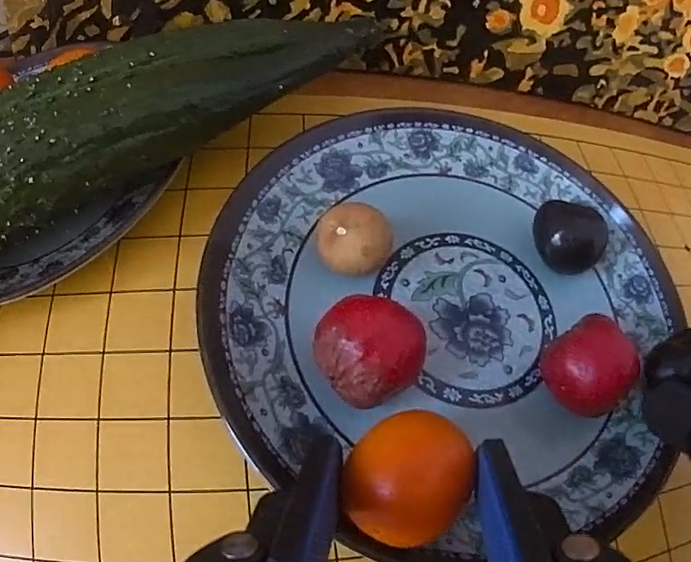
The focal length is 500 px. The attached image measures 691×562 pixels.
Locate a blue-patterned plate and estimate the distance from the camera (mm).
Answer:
(262, 288), 158 mm

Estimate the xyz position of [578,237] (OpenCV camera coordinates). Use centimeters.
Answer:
(8.4, -1.7, 16.7)

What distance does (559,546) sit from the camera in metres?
0.070

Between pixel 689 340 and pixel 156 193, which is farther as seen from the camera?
pixel 156 193

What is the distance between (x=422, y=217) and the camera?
18.7cm

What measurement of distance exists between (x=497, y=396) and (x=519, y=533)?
0.080 meters

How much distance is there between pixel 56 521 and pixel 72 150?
0.110 m

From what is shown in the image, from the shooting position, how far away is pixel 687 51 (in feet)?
0.737

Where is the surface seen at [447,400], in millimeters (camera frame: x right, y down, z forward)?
(32, 37, 150)

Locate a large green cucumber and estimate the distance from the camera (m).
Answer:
[44,149], 0.127 m

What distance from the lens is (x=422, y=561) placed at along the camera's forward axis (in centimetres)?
11.1

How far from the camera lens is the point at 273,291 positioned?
15.9 cm

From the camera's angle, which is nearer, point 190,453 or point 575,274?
point 190,453

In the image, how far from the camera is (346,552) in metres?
0.127

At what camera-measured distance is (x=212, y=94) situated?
0.155 meters

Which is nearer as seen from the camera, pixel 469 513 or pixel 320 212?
pixel 469 513

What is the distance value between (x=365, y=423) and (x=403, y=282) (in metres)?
0.053

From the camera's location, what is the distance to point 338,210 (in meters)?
0.157

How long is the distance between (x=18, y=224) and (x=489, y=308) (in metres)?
0.161

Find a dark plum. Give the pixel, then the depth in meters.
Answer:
(568, 235), 0.167 meters
